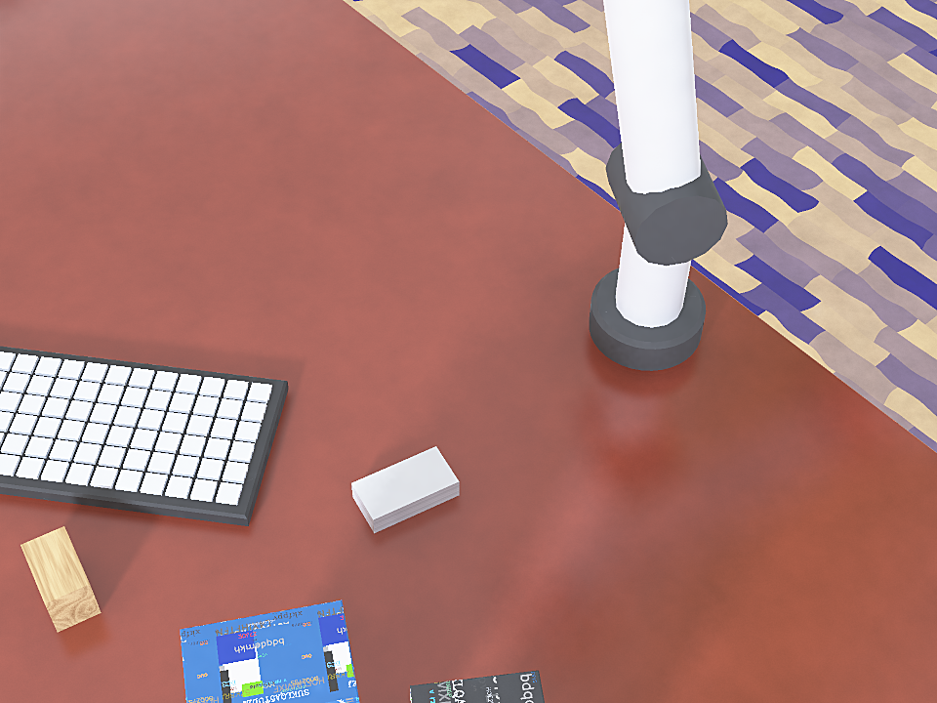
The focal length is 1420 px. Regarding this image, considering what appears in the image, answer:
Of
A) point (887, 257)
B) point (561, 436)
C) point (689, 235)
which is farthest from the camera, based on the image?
point (887, 257)

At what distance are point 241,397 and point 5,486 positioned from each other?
186mm

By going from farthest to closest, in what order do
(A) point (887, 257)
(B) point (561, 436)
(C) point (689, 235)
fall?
1. (A) point (887, 257)
2. (B) point (561, 436)
3. (C) point (689, 235)

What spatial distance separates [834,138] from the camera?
8.680 ft

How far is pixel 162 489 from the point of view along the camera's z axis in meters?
1.047

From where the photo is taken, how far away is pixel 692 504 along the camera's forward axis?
41.78 inches

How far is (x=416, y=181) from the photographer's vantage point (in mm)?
1280

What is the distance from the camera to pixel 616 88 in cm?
95.8

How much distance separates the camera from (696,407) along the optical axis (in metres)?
1.119

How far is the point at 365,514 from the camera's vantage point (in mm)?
1045

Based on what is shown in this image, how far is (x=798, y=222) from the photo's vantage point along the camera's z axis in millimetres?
2505

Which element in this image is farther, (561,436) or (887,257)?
(887,257)

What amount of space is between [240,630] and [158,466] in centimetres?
28.7

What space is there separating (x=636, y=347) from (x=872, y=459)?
0.652 feet

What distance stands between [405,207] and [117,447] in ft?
1.132

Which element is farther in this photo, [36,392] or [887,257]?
[887,257]

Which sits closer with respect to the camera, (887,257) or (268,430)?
(268,430)

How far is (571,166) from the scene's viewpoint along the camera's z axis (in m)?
2.592

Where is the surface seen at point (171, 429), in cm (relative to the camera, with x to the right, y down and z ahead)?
(-22.6, 5.9, 108.1)

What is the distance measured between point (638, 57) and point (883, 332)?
1.551 meters

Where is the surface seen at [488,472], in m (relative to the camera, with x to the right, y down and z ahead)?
(0.015, 0.092, 1.079)

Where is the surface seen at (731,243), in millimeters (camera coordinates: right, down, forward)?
(458, -188, 2471)

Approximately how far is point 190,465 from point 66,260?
263 mm
